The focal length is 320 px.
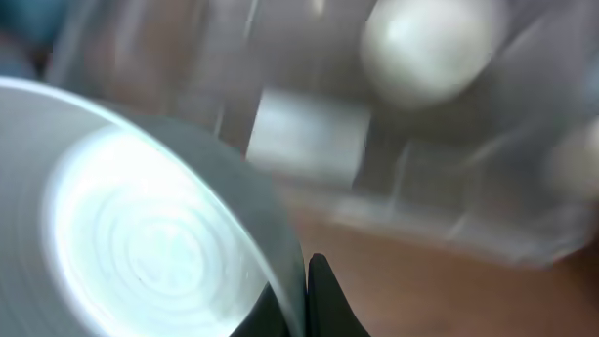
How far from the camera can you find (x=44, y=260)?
12.2 centimetres

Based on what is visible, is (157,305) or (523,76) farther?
(523,76)

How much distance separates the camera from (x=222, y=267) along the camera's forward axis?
11.1 centimetres

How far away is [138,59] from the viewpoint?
413 millimetres

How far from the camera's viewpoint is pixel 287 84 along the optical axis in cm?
37.9

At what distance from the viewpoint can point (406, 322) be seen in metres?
0.312

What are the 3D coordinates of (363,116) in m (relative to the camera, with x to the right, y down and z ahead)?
(0.072, -0.059, 0.360)

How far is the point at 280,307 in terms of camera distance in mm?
69

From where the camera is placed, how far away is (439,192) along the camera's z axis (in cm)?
33.3

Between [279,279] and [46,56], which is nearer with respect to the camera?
[279,279]

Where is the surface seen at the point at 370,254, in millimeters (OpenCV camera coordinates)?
(74, 89, 330)

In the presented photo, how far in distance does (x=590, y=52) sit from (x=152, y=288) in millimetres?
469

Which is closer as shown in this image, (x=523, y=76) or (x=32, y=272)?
(x=32, y=272)

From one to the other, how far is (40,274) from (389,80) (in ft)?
1.130

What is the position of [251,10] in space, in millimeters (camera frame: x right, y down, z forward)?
(-62, -207, 409)

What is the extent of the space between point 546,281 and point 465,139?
0.157 m

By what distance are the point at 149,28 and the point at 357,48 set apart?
0.915 ft

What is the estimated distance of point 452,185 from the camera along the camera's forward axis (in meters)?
0.333

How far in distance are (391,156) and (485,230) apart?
11.9 cm

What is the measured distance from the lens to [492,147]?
0.336 m

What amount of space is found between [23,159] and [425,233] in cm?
32.1

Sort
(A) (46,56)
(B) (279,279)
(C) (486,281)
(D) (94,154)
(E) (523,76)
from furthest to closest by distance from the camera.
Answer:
(A) (46,56)
(E) (523,76)
(C) (486,281)
(D) (94,154)
(B) (279,279)

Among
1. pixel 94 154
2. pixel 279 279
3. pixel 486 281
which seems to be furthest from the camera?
pixel 486 281
